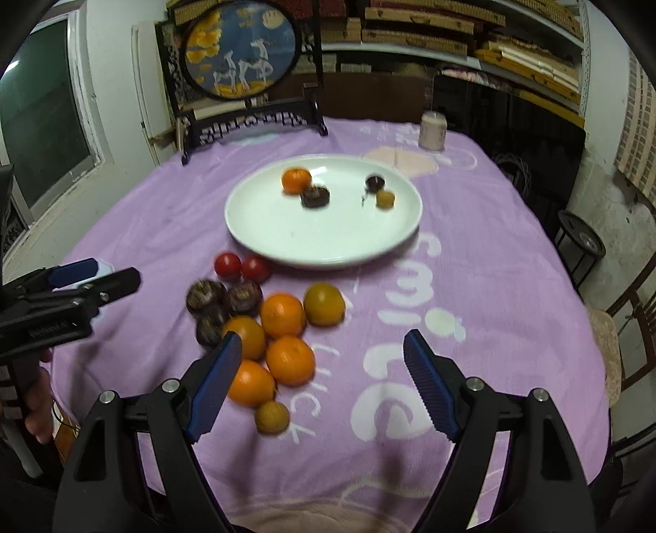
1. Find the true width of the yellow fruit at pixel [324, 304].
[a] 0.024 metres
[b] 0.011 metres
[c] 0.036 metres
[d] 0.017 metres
[c]
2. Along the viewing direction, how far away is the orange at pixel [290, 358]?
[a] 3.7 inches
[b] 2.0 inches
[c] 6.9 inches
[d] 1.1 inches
[c]
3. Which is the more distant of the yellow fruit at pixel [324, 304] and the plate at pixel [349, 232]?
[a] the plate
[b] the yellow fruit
[a]
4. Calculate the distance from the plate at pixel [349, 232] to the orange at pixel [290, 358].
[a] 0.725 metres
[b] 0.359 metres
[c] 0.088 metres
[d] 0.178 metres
[d]
